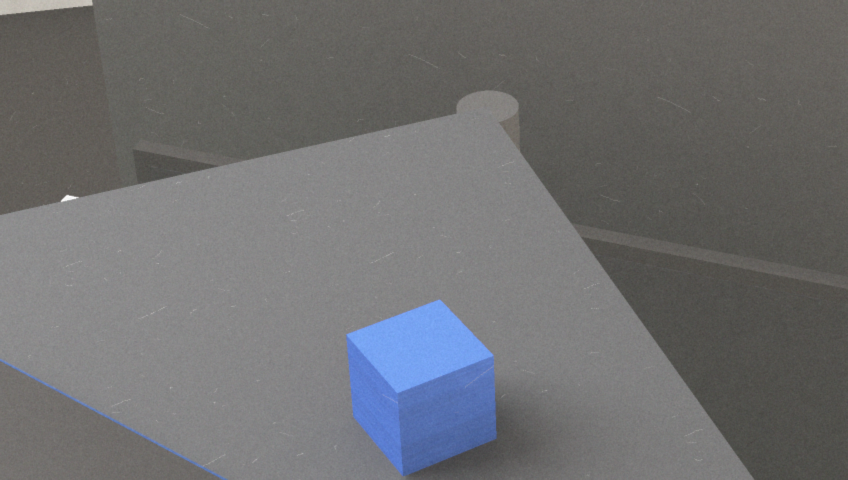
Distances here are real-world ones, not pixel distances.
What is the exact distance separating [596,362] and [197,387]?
111mm

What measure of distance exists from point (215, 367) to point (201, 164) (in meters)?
0.39

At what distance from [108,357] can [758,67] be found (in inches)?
20.52

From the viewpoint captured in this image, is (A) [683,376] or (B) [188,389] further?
(A) [683,376]

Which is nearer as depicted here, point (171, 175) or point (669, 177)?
point (171, 175)

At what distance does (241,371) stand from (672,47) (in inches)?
20.07

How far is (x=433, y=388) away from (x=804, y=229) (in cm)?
57.5

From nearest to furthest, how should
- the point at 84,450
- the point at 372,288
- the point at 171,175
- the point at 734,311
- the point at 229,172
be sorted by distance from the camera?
the point at 84,450 < the point at 372,288 < the point at 229,172 < the point at 734,311 < the point at 171,175

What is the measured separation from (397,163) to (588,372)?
12.1cm

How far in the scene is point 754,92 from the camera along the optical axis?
1.02 metres

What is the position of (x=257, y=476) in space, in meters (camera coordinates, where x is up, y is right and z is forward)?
(-0.062, -0.044, 0.534)

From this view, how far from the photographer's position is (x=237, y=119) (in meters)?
1.17

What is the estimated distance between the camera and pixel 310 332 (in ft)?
1.91

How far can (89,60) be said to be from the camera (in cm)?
368.6

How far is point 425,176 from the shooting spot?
645mm

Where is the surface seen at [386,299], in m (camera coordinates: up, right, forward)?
(-0.017, -0.011, 0.594)

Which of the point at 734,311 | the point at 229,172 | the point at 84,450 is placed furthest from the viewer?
the point at 734,311

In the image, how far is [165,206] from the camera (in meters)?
0.64

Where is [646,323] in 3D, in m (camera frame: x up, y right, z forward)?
(-0.037, 0.098, 0.903)

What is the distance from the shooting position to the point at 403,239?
61.8 centimetres

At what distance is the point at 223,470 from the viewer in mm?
536

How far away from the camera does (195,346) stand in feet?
1.90

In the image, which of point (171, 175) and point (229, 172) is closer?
point (229, 172)
